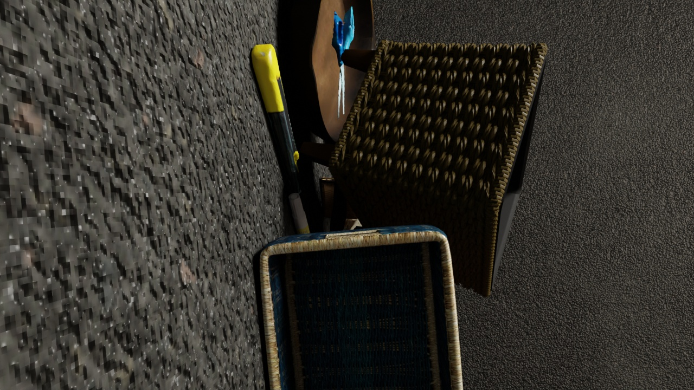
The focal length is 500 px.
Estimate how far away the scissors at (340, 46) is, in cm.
56.3
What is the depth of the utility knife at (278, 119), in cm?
47.1
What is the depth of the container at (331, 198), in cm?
77.4
